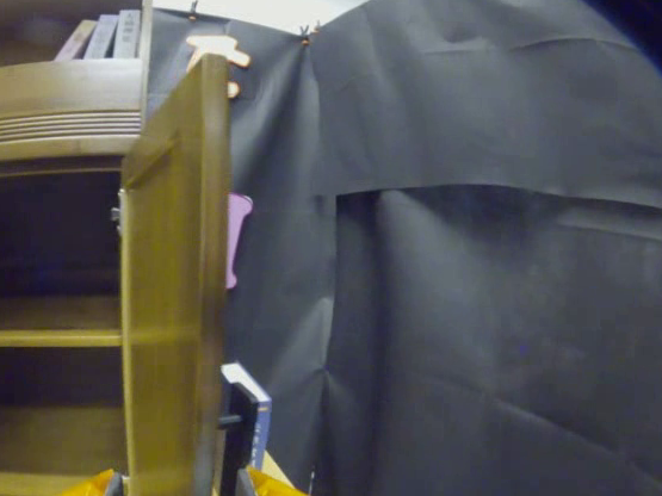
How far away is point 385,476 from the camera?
2.340 feet

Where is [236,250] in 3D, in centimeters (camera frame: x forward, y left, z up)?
(104.2, 26.1, -0.9)

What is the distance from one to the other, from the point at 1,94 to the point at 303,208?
897 mm

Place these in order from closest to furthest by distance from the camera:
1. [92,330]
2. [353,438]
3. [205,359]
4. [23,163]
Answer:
1. [205,359]
2. [23,163]
3. [92,330]
4. [353,438]

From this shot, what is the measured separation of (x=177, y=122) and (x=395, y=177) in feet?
2.275

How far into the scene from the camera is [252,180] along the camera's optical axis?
106.1 centimetres

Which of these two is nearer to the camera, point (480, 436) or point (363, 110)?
point (480, 436)

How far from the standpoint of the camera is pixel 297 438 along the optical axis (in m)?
1.102

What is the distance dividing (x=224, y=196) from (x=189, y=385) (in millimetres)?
93

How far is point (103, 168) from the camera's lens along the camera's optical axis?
340 mm

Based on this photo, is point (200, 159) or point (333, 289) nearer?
point (200, 159)

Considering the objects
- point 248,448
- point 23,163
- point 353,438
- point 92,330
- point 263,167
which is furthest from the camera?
point 263,167

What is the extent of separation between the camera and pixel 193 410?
0.458 ft

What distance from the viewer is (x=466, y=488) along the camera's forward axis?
0.554m

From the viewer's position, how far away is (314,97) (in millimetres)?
1176

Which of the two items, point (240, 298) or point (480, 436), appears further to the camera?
point (240, 298)

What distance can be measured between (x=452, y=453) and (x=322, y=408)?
581 mm

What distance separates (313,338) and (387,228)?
19.79 inches

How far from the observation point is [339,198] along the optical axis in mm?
1105

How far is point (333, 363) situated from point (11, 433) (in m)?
0.864

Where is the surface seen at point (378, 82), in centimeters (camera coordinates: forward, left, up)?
(87.2, -15.8, 46.0)

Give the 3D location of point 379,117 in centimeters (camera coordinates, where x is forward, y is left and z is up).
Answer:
(87.3, -14.2, 35.1)

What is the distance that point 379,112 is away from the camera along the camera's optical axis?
87.0cm
